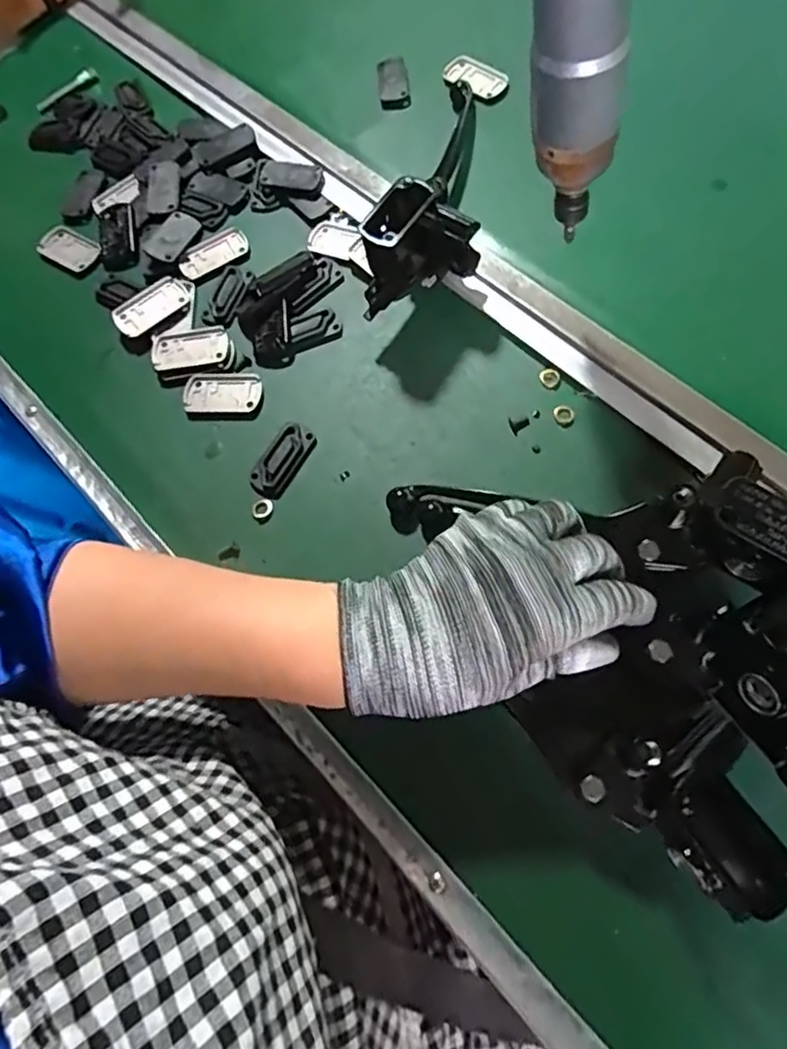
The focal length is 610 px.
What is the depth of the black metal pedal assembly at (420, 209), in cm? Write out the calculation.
Endpoints: (472, 58), (367, 319)
True span ≈ 19.6 cm
Apparent span = √((472 - 367)² + (319 - 58)²) = 281 px
Distance = focal length · true span / apparent span = 610 · 19.6 / 281 = 42.5 cm
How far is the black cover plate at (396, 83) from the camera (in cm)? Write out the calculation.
Endpoints: (390, 58), (396, 110)
True span ≈ 4.3 cm
Apparent span = √((396 - 390)² + (110 - 58)²) = 52 px
Distance = focal length · true span / apparent span = 610 · 4.3 / 52 = 50.4 cm
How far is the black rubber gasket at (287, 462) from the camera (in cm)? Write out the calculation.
Endpoints: (306, 429), (258, 496)
True span ≈ 5.2 cm
Apparent span = √((306 - 258)² + (496 - 429)²) = 82 px
Distance = focal length · true span / apparent span = 610 · 5.2 / 82 = 38.7 cm
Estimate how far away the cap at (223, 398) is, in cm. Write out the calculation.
Endpoints: (182, 395), (264, 395)
True span ≈ 5.5 cm
Apparent span = 264 - 182 = 82 px
Distance = focal length · true span / apparent span = 610 · 5.5 / 82 = 40.9 cm
